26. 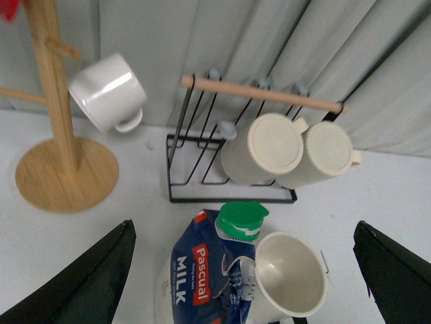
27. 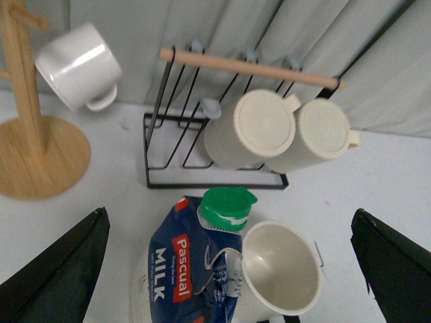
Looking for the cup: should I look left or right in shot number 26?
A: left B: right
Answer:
A
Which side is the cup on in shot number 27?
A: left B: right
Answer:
A
